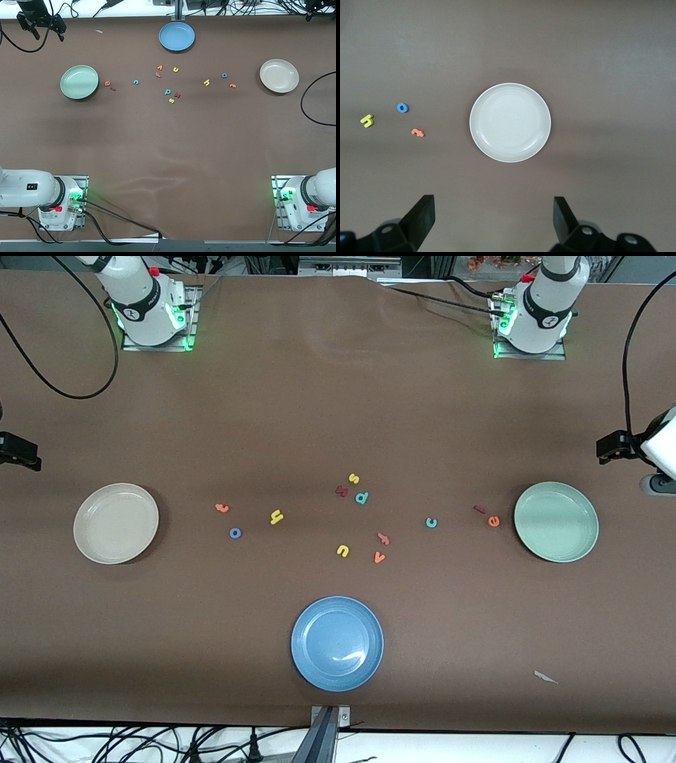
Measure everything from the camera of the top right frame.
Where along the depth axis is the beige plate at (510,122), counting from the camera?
about 20.3 inches
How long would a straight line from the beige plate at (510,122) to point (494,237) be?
about 13.9 inches
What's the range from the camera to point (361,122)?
about 20.9 inches
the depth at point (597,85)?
about 19.4 inches
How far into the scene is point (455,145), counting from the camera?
about 21.2 inches
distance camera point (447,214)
about 23.1 inches
